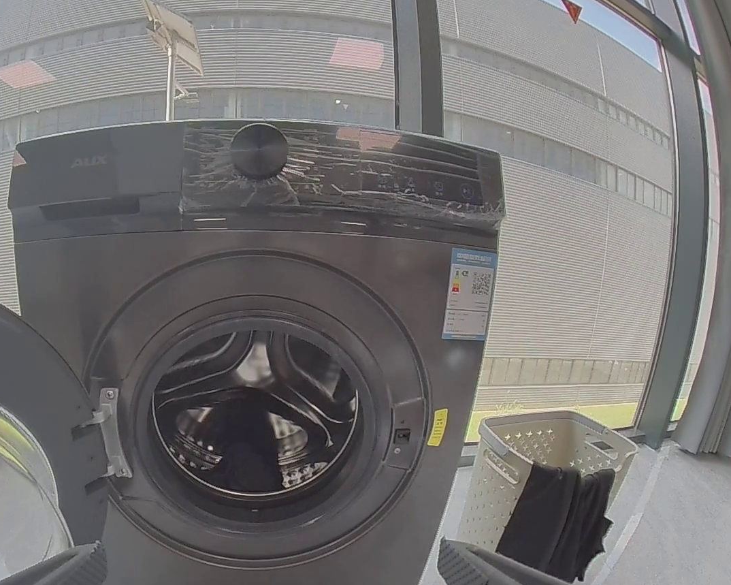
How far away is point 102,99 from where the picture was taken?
81.8 centimetres

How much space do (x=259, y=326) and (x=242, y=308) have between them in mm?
29

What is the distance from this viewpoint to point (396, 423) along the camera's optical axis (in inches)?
17.93

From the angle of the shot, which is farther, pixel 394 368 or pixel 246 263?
pixel 394 368

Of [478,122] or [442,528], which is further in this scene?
[478,122]

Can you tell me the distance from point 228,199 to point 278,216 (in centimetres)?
5.5

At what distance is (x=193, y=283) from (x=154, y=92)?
874mm

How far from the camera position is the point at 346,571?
459mm

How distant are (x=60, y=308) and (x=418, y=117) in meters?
0.96

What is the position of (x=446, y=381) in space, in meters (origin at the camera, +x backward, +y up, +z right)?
(-0.461, -0.112, 0.108)

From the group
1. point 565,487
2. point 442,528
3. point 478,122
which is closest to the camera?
point 565,487

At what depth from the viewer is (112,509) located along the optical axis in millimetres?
341

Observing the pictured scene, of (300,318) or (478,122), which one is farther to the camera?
(478,122)

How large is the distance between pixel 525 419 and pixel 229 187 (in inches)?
35.36

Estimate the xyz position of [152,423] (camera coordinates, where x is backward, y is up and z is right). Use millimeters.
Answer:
(-371, -162, -266)

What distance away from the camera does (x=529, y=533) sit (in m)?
0.60

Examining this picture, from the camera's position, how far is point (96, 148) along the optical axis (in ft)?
1.01

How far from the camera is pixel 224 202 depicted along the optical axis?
35.2 cm

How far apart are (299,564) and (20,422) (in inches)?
17.49

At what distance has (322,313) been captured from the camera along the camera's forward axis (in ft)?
1.34

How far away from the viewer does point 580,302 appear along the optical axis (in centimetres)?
139.5

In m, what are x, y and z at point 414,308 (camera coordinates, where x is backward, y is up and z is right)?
(-0.435, -0.019, 0.058)

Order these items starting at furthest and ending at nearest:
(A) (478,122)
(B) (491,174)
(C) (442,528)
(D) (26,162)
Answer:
(A) (478,122) > (C) (442,528) > (B) (491,174) > (D) (26,162)
